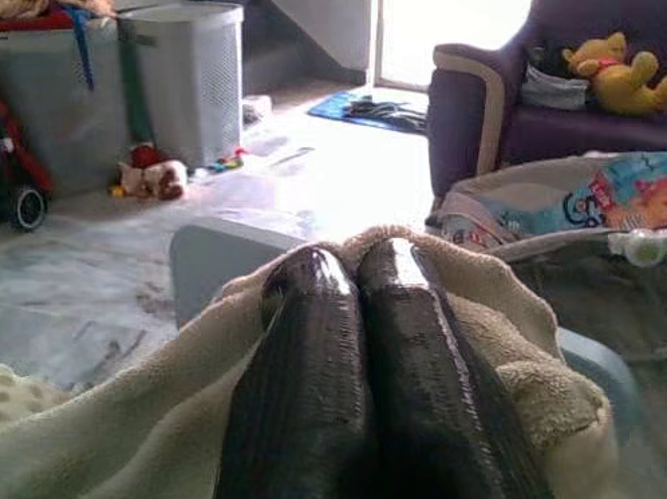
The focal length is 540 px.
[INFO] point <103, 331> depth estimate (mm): 1253
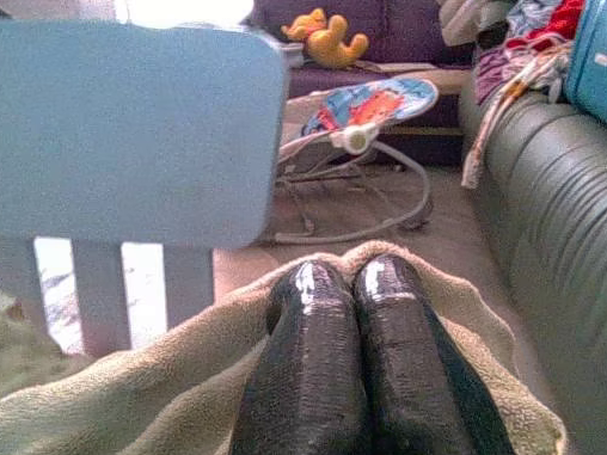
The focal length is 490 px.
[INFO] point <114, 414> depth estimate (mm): 96
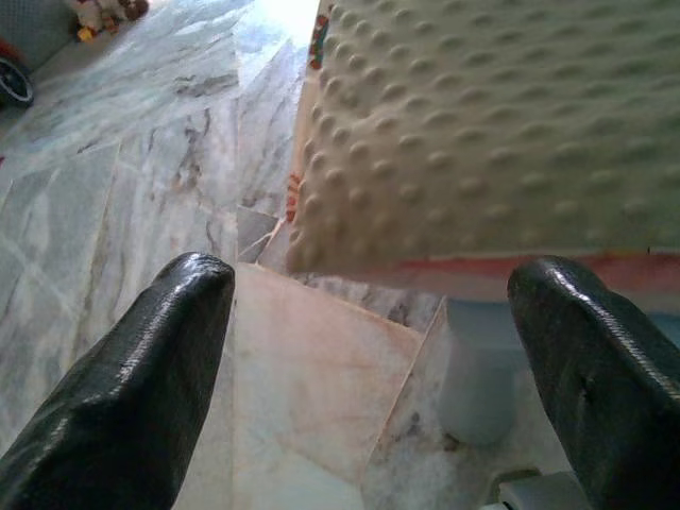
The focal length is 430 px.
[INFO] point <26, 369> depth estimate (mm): 770
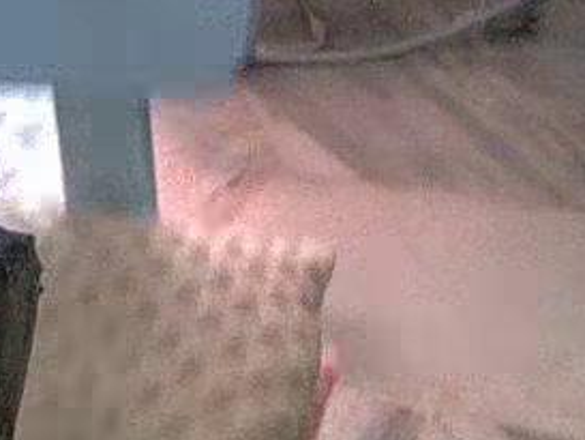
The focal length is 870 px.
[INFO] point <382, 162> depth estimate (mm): 1083
